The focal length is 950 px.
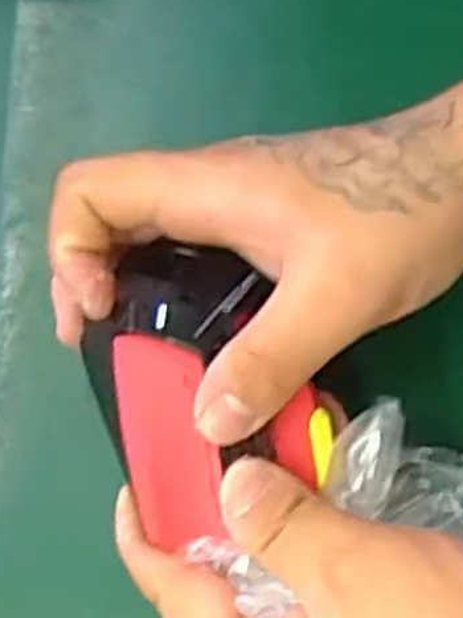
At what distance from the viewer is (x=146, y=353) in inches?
11.96

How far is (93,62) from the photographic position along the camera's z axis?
1.356 feet

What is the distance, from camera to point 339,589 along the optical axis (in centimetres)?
25.0

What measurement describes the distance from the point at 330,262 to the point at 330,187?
0.080 feet

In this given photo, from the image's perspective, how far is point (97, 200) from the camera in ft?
0.971

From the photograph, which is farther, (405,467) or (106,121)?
(106,121)

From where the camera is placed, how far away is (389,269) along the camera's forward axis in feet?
0.881

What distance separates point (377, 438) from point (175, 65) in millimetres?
210

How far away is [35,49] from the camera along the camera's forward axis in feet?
1.372

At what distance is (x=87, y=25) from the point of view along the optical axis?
0.421 metres

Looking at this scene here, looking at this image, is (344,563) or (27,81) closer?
(344,563)

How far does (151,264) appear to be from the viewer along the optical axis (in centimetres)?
32.5

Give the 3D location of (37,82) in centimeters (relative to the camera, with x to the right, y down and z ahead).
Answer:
(-8.0, -9.5, 41.1)

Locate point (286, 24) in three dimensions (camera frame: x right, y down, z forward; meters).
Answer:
(0.025, -0.128, 0.425)

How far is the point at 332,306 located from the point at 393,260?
22 millimetres

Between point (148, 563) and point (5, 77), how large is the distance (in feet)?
0.741

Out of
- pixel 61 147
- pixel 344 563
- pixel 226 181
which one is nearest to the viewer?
pixel 344 563

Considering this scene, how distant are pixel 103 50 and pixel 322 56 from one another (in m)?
0.094

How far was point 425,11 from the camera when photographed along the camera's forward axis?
42.2 cm

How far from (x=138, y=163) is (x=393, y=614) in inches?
5.86

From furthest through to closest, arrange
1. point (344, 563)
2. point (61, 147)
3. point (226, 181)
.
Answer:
point (61, 147) → point (226, 181) → point (344, 563)

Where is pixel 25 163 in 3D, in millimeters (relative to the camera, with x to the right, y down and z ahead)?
(-82, -59, 397)

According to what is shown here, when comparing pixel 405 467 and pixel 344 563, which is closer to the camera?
pixel 344 563
